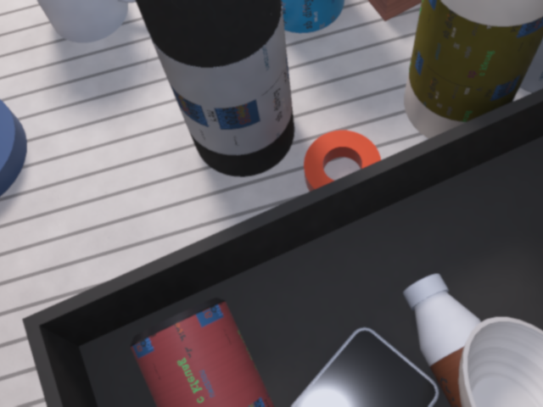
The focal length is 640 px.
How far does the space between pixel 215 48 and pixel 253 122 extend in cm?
9.2

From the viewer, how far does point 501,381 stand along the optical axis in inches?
15.86

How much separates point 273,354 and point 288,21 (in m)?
0.293

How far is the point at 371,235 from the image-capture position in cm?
50.3

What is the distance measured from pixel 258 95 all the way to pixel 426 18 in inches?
4.97

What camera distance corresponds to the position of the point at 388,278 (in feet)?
1.600

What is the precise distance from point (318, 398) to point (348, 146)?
7.83 inches

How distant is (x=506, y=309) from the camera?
47.0 cm

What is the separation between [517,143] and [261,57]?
237 mm

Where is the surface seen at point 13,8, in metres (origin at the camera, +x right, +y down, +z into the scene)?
(-0.251, -0.191, 0.632)

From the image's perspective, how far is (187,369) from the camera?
0.380m

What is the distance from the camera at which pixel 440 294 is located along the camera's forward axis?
17.47 inches

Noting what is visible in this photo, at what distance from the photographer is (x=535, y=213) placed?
49.8 centimetres

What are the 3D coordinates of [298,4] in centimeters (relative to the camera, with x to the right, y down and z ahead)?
(2.3, -17.1, 54.8)

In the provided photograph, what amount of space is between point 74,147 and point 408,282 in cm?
30.7

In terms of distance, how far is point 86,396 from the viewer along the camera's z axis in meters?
0.455

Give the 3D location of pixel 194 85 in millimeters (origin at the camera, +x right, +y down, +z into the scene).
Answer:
(-50, -77, 417)

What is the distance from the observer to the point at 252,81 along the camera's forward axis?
1.375ft
